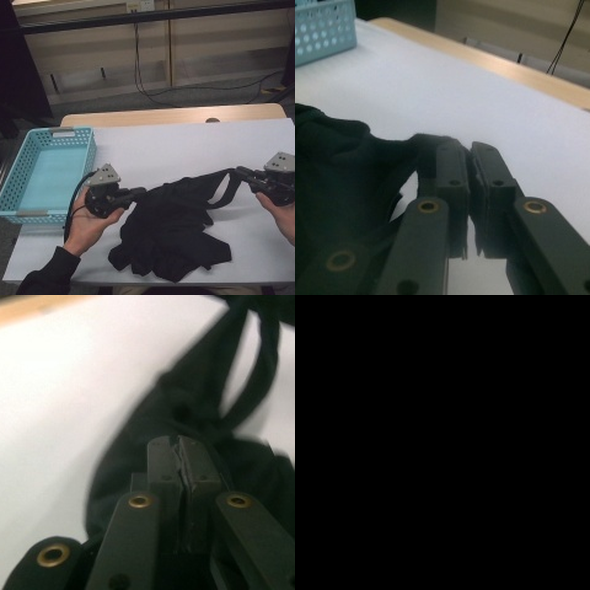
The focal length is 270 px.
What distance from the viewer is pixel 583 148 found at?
30.5cm

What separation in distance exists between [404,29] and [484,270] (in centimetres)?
55.7

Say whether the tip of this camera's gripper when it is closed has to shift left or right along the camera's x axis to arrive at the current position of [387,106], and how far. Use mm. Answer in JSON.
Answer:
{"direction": "left", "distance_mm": 80}

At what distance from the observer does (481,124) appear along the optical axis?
1.079 feet

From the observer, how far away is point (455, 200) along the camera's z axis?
0.08 meters

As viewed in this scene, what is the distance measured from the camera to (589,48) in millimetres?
1307

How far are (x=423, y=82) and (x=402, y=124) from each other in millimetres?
105

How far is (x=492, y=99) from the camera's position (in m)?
0.37

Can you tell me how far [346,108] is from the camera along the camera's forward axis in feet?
1.12

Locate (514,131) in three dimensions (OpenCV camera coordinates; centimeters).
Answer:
(8.6, -1.8, 32.1)

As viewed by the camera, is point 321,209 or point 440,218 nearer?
point 440,218

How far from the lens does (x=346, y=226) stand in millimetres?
175

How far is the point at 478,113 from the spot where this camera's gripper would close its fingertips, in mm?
243

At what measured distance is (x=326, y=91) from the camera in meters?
0.37

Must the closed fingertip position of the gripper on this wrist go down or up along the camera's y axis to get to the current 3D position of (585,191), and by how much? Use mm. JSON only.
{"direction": "down", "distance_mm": 34}

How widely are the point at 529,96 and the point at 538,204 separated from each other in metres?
0.34

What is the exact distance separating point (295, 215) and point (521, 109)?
287mm

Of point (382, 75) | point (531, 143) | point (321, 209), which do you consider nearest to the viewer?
point (321, 209)

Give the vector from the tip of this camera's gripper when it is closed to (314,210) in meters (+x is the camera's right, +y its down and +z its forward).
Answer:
(-0.094, 0.034, 0.065)

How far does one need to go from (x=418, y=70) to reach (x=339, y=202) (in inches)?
11.60

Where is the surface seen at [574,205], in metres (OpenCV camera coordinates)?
(0.121, 0.054, 0.245)

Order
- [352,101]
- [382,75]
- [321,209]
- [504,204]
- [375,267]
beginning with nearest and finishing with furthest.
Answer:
[375,267] < [504,204] < [321,209] < [352,101] < [382,75]

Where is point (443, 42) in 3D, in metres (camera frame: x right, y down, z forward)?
(0.001, -0.224, 0.567)

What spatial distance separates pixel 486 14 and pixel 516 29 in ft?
0.66

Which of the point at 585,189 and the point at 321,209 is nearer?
the point at 321,209

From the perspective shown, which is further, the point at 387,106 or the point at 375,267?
the point at 387,106

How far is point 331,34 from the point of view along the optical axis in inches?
17.01
